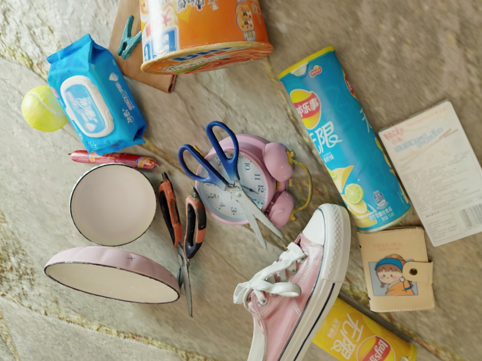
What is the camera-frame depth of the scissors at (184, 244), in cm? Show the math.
Opposite edges: (161, 181), (192, 316)
Physical size across the view ≈ 19.5 cm
Size in pixels = √((192 - 161)² + (316 - 181)²) = 139 px
Focal length ≈ 480 px
Distance from the camera = focal length × physical size / size in pixels = 480 × 19.5 / 139 = 67.3 cm
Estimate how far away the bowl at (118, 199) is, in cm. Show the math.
Opposite edges: (69, 204), (156, 204)
Physical size across the view ≈ 12.3 cm
Size in pixels = 156 - 69 = 87 px
Distance from the camera = focal length × physical size / size in pixels = 480 × 12.3 / 87 = 67.9 cm
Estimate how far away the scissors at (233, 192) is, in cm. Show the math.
Opposite edges: (181, 145), (266, 248)
Physical size across the view ≈ 16.3 cm
Size in pixels = √((266 - 181)² + (248 - 145)²) = 134 px
Distance from the camera = focal length × physical size / size in pixels = 480 × 16.3 / 134 = 58.4 cm
